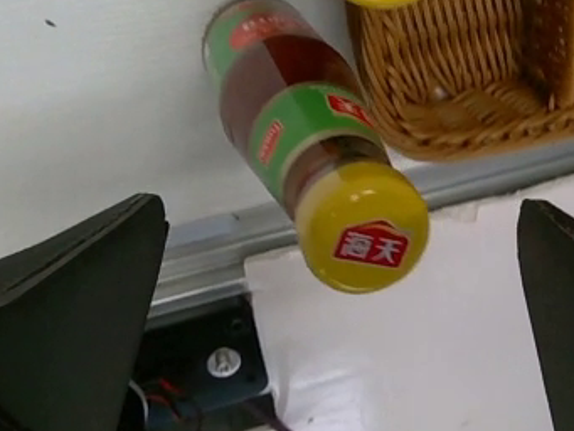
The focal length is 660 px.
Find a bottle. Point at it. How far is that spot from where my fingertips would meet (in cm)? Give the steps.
Where the fingertips would meet: pixel (337, 213), depth: about 14.9 cm
Bottle: pixel (293, 106), depth: about 20.0 cm
Forward = object depth - fingertip depth = 20.0 - 14.9 = 5.1 cm
Right of the fingertips: about -1.5 cm
Down from the fingertips: about -2.7 cm
Straight-line distance = sqrt(forward^2 + right^2 + down^2) = sqrt(5.1^2 + (-1.5)^2 + (-2.7)^2) = 6.0 cm
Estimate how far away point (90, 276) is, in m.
0.112
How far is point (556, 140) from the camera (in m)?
0.328
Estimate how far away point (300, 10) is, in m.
0.328
